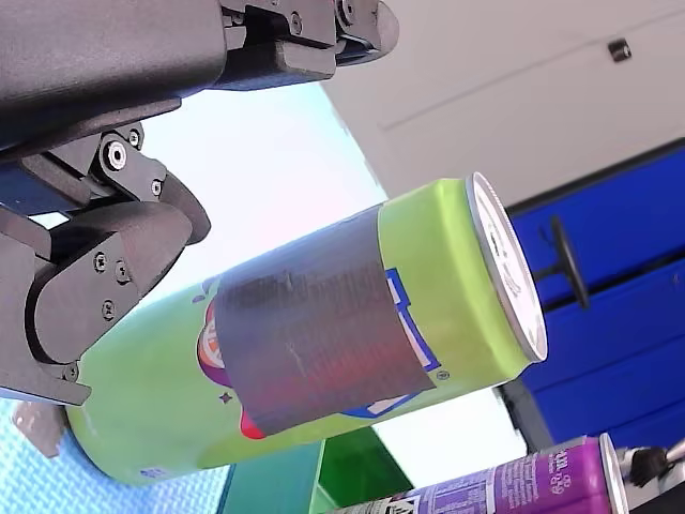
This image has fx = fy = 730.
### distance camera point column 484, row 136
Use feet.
around 7.6 feet

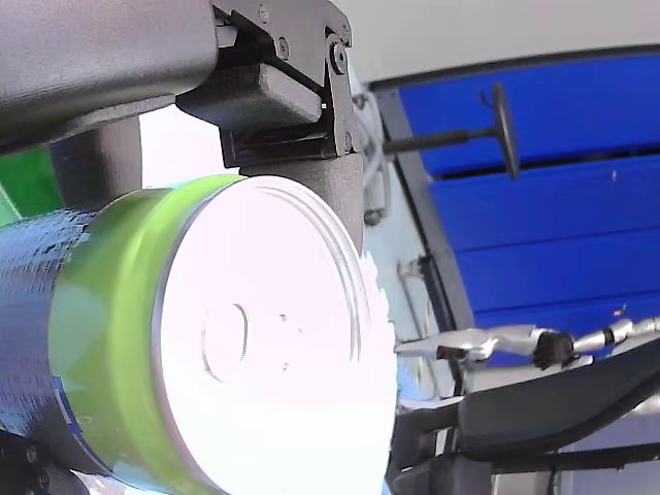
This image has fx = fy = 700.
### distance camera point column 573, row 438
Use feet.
around 3.4 feet

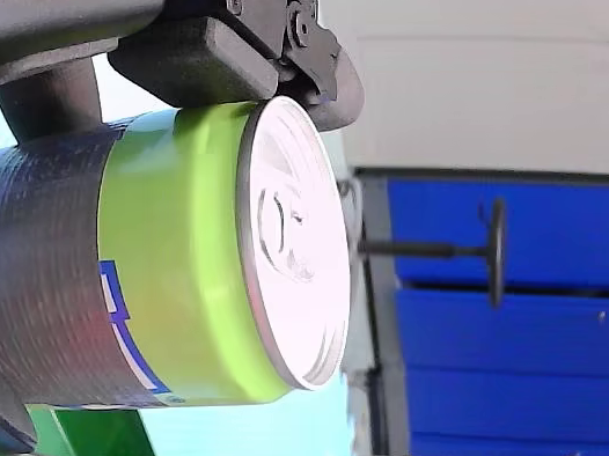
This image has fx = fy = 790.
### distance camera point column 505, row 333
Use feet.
around 9.6 feet

